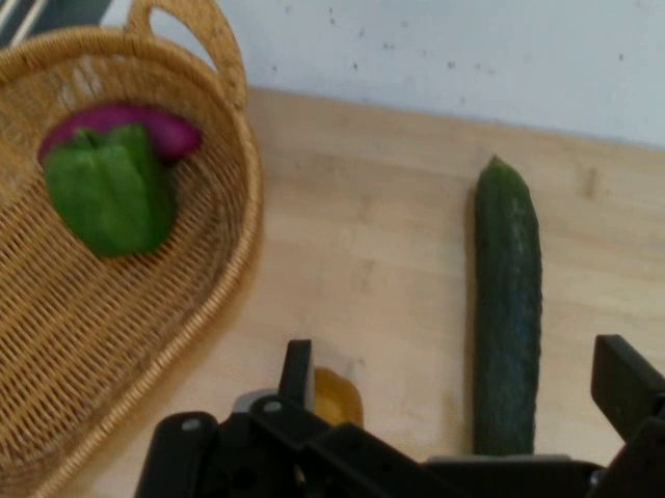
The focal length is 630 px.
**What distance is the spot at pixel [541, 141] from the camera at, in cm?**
43.4 centimeters

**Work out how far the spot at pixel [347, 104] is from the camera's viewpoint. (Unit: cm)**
47.2 centimeters

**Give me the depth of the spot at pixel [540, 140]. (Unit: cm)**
43.5 centimeters

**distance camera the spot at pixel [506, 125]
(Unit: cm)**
44.3 centimeters

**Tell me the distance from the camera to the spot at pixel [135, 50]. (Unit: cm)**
42.5 centimeters

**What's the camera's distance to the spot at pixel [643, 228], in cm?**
40.1 centimeters

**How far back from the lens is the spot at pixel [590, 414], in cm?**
37.1 centimeters

